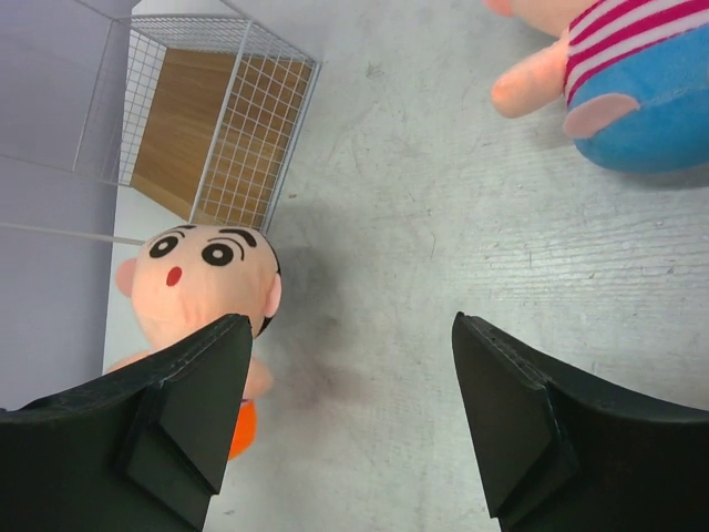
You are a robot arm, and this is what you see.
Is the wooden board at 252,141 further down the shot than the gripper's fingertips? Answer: No.
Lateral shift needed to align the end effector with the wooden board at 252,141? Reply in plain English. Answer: Lining my fingers up with the wooden board takes a sideways move of 10 cm to the left.
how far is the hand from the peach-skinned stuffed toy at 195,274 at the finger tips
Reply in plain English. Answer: The peach-skinned stuffed toy at 195,274 lies roughly 17 cm from the fingertips.
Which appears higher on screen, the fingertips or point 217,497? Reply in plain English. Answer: The fingertips are higher in the image.
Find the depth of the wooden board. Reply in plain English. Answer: The image puts the wooden board at a depth of 43 cm.
